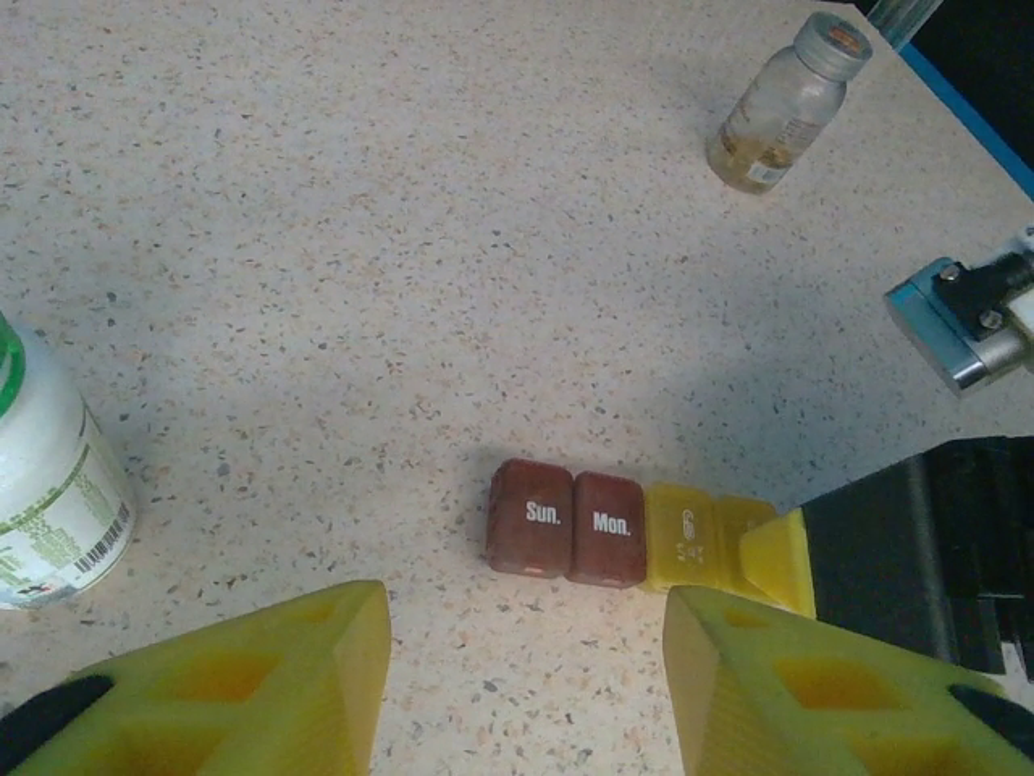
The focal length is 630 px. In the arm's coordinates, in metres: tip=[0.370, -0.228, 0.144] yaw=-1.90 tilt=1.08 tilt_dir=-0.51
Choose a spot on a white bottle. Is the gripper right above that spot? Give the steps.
White bottle: pixel (67, 497)
Spot straight below the gripper: (391, 710)
Error right in the image ≈ -0.090 m
Error up in the image ≈ 0.036 m
Image right, in the arm's axes = (cos(yaw), sin(yaw)) = (cos(-1.90), sin(-1.90)) = (-0.323, -0.946)
Image up, in the arm's axes = (-sin(yaw), cos(yaw)) = (0.946, -0.323)
Move = error right × image right + error up × image up = -0.090 × (-0.323, -0.946) + 0.036 × (0.946, -0.323) = (0.063, 0.074) m
New position = tip + move = (0.370, -0.228) + (0.063, 0.074) = (0.433, -0.154) m
Distance to move = √(0.063² + 0.074²) = 0.097 m
Lined up (within 0.02 m)? 0.097 ≥ 0.02, so no
